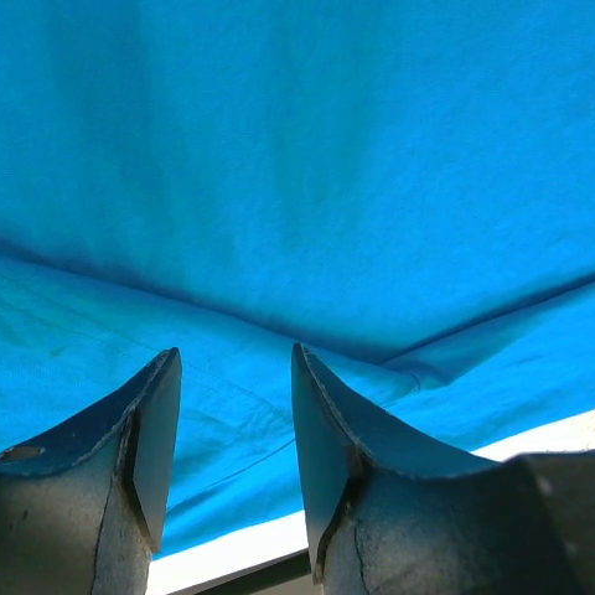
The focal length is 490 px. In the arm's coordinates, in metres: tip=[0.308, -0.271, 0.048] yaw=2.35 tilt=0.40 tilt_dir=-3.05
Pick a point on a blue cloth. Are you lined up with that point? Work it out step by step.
Blue cloth: pixel (84, 186)
Going straight down, the gripper lands at: (209, 301)
Error right in the picture ≈ -0.036 m
Error up in the picture ≈ 0.048 m
Picture right, in the arm's axes = (cos(yaw), sin(yaw)) = (cos(2.35), sin(2.35)) = (-0.703, 0.711)
Picture up, in the arm's axes = (-sin(yaw), cos(yaw)) = (-0.711, -0.703)
Move = error right * picture right + error up * picture up = -0.036 * (-0.703, 0.711) + 0.048 * (-0.711, -0.703) = (-0.009, -0.059) m
New position = tip + move = (0.308, -0.271) + (-0.009, -0.059) = (0.299, -0.330) m
Distance to move = sqrt((-0.009)^2 + (-0.059)^2) = 0.060 m
Lined up (within 0.02 m)? 0.060 >= 0.02, so no
